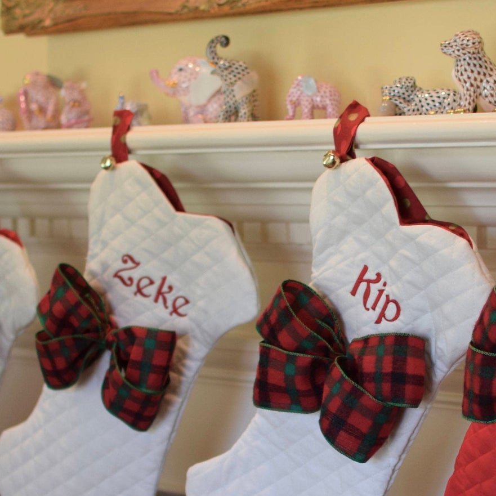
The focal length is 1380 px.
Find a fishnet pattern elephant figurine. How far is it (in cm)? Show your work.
Position in the image: (233, 84)
Endpoints: (216, 36), (247, 121)
Apparent size = sqrt((247 - 216)^2 + (121 - 36)^2) = 90 px
Real size ≈ 9.3 cm
Depth = focal length * real size / apparent size = 1380 * 9.3 / 90 = 142.6 cm
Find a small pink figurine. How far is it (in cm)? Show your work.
Position in the image: (193, 89)
Endpoints: (172, 66), (218, 117)
Apparent size = sqrt((218 - 172)^2 + (117 - 66)^2) = 69 px
Real size ≈ 7.2 cm
Depth = focal length * real size / apparent size = 1380 * 7.2 / 69 = 144.0 cm
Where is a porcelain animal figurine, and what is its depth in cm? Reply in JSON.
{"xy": [486, 77], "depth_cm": 127.9}
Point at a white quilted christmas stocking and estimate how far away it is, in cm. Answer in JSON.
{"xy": [355, 388], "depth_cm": 125.9}
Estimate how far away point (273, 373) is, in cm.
130.5
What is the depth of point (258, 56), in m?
1.49
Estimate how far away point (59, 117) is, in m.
1.60
